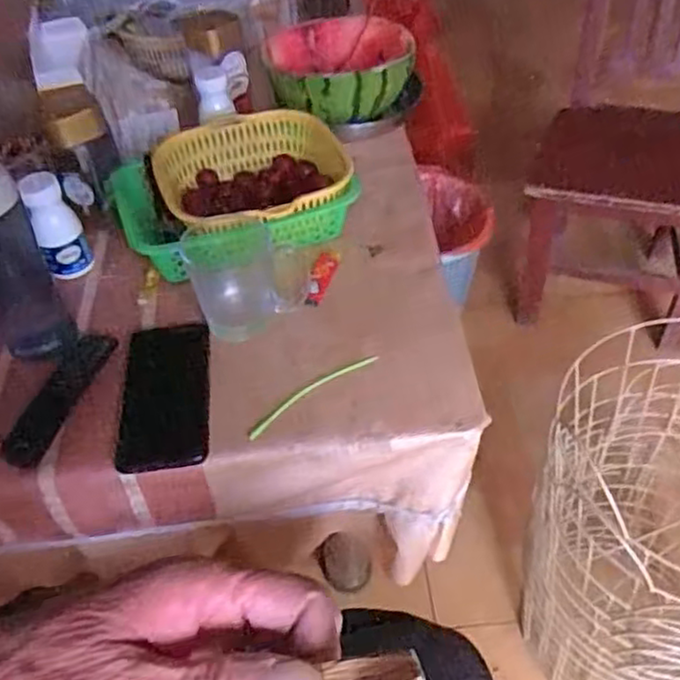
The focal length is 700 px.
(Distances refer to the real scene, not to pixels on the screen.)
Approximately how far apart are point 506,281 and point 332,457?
0.76 m

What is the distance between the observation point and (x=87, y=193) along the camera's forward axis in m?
0.76

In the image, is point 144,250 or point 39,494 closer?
point 39,494

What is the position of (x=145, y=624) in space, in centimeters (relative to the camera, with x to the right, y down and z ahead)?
(-6.3, 9.2, 22.5)

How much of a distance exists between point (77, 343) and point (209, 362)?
13.4 cm

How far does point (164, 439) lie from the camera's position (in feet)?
1.95

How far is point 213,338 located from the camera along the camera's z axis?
0.66m

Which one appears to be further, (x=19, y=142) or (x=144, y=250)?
(x=19, y=142)

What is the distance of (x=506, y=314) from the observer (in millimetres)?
1233

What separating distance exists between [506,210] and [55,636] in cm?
110.7

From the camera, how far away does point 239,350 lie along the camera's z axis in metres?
0.66

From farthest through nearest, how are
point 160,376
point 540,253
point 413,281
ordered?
point 540,253 > point 413,281 > point 160,376

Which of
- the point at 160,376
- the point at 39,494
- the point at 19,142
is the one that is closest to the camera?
the point at 39,494

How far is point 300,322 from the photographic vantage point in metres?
0.68

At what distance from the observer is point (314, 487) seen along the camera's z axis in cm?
61.6

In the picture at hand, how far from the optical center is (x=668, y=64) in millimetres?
1144

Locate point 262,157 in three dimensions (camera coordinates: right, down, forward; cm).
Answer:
(-9.3, -21.8, 82.9)

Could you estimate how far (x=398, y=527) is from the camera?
64.3 cm

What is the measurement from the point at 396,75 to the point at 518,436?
54.0cm

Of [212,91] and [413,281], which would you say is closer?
[413,281]

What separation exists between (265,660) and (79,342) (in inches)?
20.09

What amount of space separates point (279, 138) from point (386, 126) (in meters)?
0.15

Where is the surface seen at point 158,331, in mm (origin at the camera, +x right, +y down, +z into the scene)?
(-177, -8, 681)
